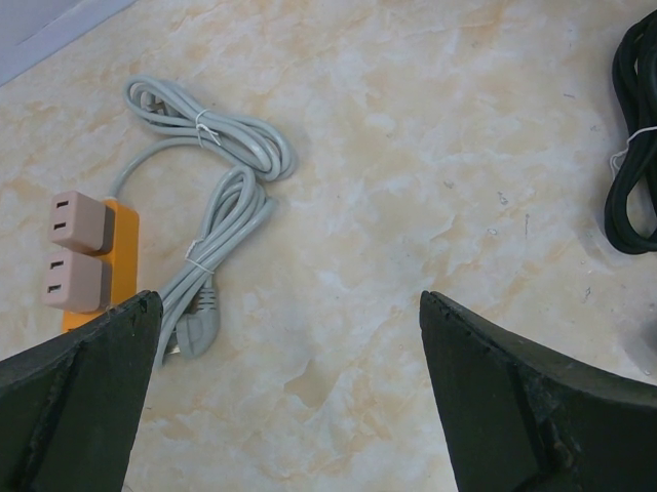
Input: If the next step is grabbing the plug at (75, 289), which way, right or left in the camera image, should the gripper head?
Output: Left
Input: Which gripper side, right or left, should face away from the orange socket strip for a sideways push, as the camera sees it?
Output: Right
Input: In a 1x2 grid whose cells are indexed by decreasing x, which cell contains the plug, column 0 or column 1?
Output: Column 1
